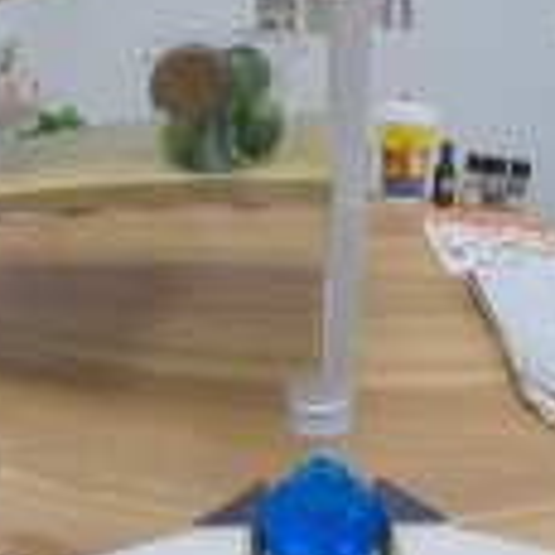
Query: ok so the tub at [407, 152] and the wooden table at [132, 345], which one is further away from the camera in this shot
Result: The tub.
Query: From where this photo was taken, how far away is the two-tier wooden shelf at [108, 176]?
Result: About 17.0 centimeters.
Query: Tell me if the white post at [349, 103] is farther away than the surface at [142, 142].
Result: Nope.
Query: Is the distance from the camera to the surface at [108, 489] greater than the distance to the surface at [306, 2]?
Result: Nope.
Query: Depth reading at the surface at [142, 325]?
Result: About 34.8 centimeters.
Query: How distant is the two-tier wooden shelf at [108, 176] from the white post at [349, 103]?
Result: About 10.6 centimeters.
